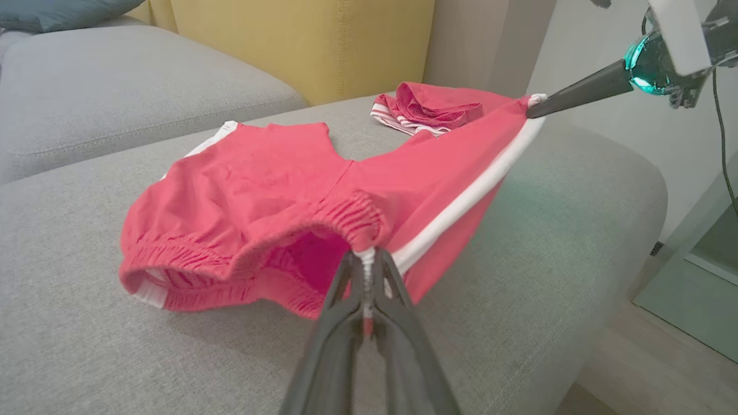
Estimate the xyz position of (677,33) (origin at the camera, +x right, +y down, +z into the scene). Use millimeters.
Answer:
(202, -115, 206)

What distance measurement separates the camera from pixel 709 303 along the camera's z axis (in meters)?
0.61

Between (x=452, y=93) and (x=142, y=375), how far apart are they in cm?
46.8

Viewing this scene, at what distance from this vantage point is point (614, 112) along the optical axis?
2.771 feet

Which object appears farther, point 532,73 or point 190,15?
point 190,15

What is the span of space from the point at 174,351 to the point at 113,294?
0.221 feet

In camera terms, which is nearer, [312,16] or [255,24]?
[312,16]

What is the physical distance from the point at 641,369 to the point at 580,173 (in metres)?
0.48

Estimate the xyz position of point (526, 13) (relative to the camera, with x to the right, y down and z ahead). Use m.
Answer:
(0.374, -0.461, 0.773)

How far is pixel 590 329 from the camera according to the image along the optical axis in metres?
0.26

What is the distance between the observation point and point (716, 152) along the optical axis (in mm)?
721

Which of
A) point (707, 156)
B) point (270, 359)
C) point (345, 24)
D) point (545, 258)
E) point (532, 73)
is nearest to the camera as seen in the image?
point (270, 359)

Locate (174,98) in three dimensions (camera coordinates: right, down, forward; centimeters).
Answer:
(-36.8, -20.5, 60.2)

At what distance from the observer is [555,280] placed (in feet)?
0.92

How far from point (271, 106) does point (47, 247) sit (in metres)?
0.52

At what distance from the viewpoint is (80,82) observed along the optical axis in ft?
2.05

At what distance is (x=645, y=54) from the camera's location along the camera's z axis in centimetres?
22.7

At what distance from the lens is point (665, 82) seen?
0.23m

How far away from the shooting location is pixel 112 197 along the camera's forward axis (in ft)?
0.95

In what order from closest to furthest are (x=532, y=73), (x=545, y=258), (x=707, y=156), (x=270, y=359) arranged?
(x=270, y=359), (x=545, y=258), (x=707, y=156), (x=532, y=73)

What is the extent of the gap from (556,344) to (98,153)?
2.191 feet

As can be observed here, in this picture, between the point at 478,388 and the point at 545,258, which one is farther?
the point at 545,258

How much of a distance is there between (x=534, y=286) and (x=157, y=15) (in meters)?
1.89
